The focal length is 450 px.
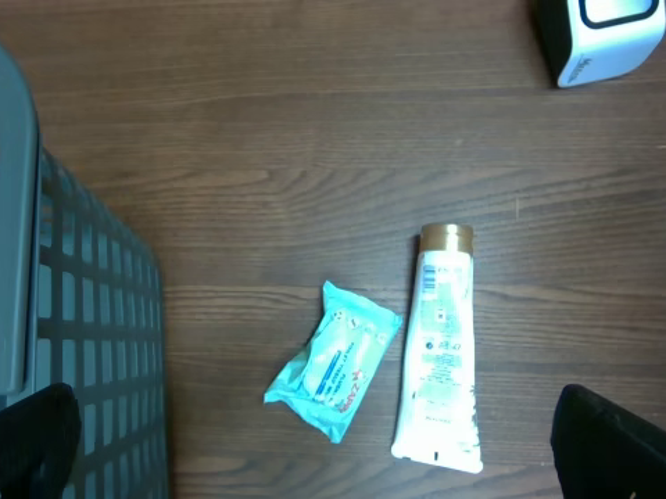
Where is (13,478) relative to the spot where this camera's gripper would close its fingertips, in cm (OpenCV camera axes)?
(-4.9, 0.5, -2.2)

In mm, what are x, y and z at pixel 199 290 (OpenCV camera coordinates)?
(-136, 41, 449)

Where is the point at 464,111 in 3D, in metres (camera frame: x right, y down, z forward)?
(0.138, -0.146, 0.484)

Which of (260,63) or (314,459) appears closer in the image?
(314,459)

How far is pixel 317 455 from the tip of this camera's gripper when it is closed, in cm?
35.7

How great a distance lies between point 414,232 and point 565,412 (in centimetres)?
37.2

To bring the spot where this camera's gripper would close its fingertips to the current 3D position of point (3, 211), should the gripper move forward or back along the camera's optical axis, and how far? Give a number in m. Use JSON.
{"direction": "forward", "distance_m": 0.076}

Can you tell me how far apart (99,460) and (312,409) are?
19.2cm

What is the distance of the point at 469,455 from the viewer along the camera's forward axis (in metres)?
0.388

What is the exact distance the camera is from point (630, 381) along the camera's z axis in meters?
0.427

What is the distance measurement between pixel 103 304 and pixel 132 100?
11.97 inches

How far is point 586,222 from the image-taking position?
0.458 meters

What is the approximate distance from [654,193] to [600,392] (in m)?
0.206

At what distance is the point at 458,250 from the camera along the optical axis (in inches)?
16.24

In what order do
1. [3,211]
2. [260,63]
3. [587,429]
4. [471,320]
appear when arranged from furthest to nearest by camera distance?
[260,63], [471,320], [3,211], [587,429]

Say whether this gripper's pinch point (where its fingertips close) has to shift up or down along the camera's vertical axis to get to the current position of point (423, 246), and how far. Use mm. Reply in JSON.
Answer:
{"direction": "up", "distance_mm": 37}

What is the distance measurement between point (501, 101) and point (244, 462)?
1.464 feet

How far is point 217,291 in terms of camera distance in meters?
0.448

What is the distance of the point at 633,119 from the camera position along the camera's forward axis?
479mm

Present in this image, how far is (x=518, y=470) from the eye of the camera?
1.351 feet

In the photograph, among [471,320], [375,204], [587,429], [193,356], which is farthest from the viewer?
[375,204]

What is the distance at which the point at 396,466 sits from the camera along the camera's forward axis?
414mm

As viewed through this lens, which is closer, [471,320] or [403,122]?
[471,320]

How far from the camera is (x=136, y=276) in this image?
35.0 centimetres

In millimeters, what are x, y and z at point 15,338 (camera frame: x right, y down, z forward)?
(-118, 33, 159)

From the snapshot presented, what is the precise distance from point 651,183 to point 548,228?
114 millimetres
